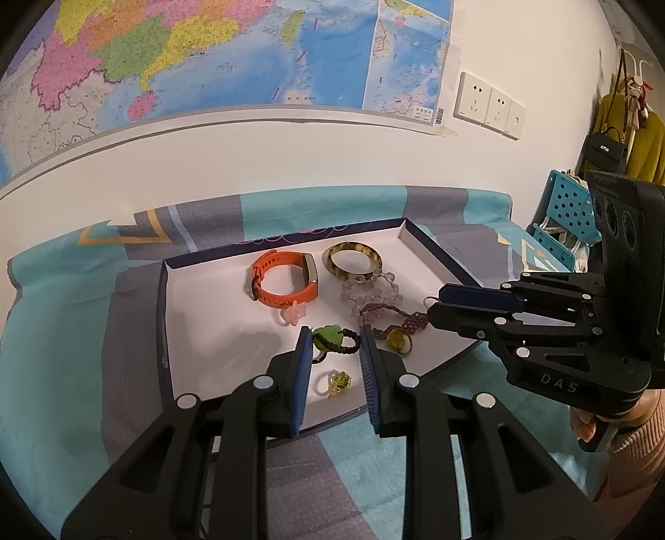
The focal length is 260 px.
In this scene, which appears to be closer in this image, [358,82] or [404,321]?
[404,321]

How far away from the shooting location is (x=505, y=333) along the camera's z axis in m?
0.109

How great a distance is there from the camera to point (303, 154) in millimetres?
306

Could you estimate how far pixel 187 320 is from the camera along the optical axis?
197 millimetres

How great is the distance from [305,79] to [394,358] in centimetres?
30.2

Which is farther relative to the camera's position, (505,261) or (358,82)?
(505,261)

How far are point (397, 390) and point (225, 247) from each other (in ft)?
0.715

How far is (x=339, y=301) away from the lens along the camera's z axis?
241mm

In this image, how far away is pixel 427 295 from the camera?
26.4cm

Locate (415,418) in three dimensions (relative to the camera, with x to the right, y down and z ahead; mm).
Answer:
(24, 44, 62)

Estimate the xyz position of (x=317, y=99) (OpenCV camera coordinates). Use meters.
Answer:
(-0.020, -0.207, 0.263)

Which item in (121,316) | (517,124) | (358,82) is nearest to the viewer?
(121,316)

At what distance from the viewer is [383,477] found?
0.126 meters

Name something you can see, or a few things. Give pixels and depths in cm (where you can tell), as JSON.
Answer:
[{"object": "map", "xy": [207, 62]}, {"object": "white tray", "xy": [207, 324], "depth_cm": 19.9}, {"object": "green charm", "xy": [328, 337], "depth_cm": 12.2}, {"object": "orange watch band", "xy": [285, 285]}, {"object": "blue perforated crate", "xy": [560, 216]}, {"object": "clear bead bracelet", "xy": [371, 290]}]

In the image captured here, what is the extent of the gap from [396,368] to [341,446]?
0.333ft

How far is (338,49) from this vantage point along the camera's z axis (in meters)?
0.225

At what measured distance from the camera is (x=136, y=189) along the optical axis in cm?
23.3

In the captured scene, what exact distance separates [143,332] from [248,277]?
121mm
